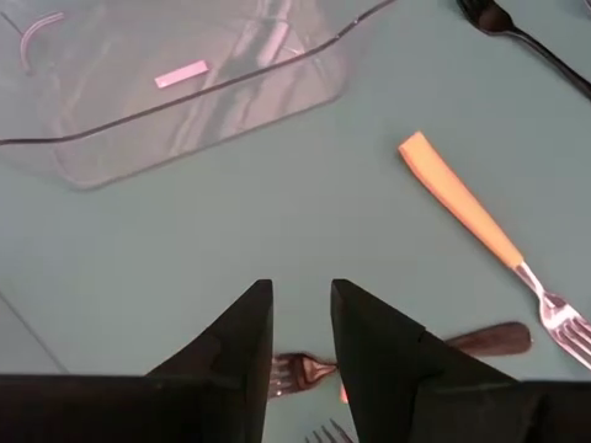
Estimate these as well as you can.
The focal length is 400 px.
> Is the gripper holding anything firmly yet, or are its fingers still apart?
Fingers apart, nothing clearly gripped
> Distance of the dark fork at pixel 289,367 from the lens?
0.252 metres
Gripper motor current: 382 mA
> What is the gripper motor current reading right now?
382 mA
> am i right that the spot at 367,379 is further from camera than the spot at pixel 483,234
Answer yes or no.
No
> Which is further into the scene, the spot at 232,324 or the spot at 20,123?
The spot at 20,123
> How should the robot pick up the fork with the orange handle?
Grip it by the handle, away from the tines
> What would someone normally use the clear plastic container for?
Holding or storing things
